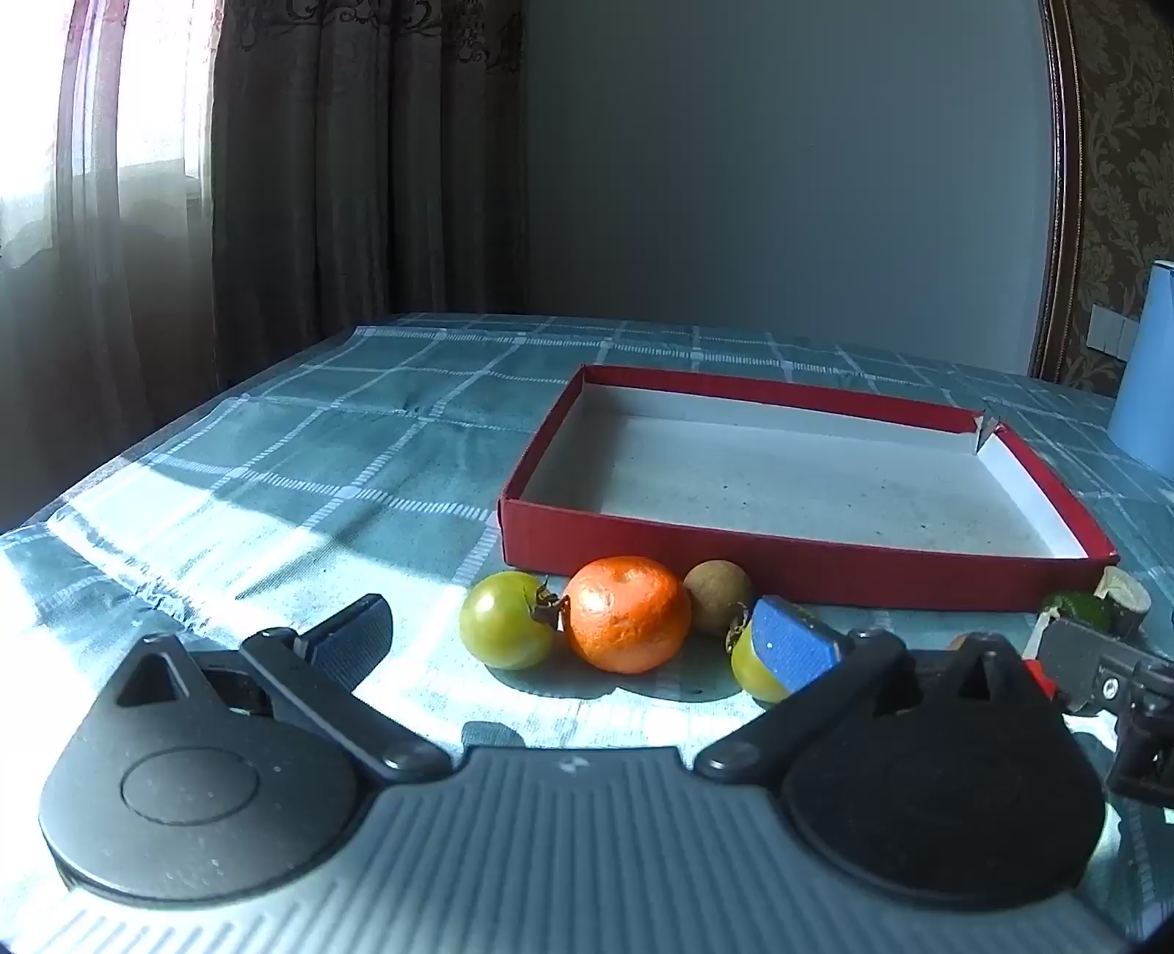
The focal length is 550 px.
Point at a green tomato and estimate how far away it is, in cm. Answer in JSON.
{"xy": [507, 621], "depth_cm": 16.8}
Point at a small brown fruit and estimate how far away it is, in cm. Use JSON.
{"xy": [717, 596], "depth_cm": 18.3}
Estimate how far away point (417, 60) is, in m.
0.773
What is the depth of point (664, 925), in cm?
3.4
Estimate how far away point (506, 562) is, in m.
0.226
